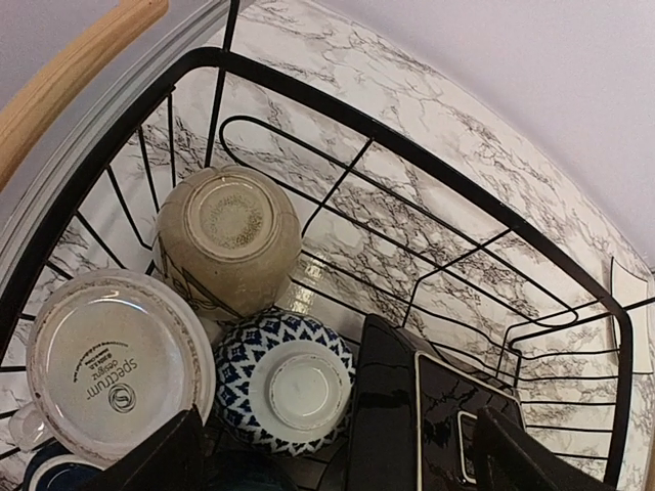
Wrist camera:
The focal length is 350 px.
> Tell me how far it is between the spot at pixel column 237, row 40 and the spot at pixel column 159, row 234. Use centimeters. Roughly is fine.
30
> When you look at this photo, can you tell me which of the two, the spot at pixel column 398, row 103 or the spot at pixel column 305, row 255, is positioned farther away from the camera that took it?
spot at pixel column 398, row 103
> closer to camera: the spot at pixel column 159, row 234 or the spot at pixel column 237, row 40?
spot at pixel column 159, row 234
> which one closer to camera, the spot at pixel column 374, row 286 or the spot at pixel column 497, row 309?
spot at pixel column 374, row 286
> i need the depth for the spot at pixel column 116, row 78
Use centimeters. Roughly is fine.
34
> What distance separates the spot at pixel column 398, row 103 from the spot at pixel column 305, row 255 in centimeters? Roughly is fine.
26
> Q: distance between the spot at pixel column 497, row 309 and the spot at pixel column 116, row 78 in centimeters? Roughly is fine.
55
